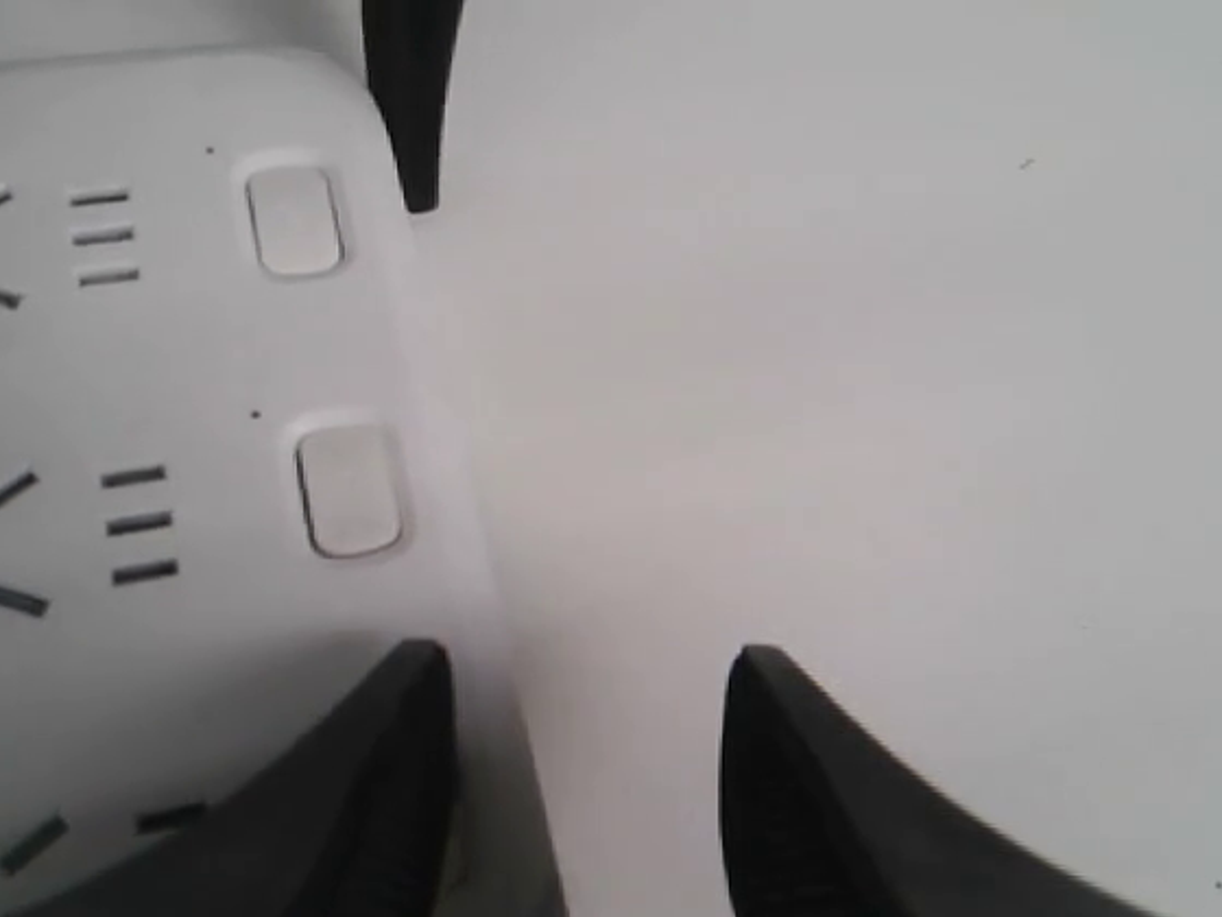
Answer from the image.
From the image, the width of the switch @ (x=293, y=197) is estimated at 12mm.
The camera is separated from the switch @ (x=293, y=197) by 155mm.
